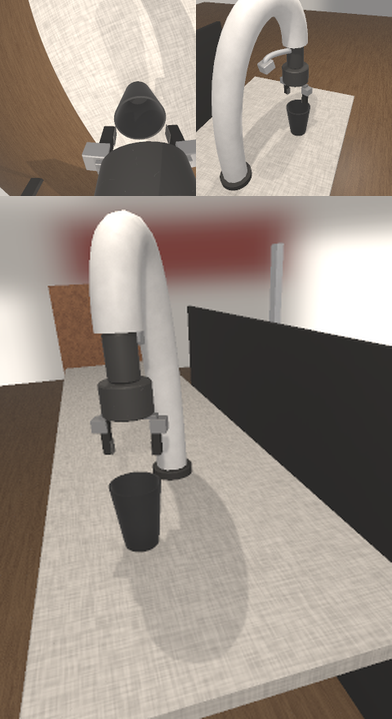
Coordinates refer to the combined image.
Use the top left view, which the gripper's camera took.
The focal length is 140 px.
how far is it the spot at pixel (194, 58) to the spot at pixel (0, 137)
Measure in m.
2.30 m

What's the depth to the cup at (139, 113) (m)?
0.29 m

I'm checking: the spot at pixel (82, 190) further than 0.8 m from the camera? (yes/no)
yes

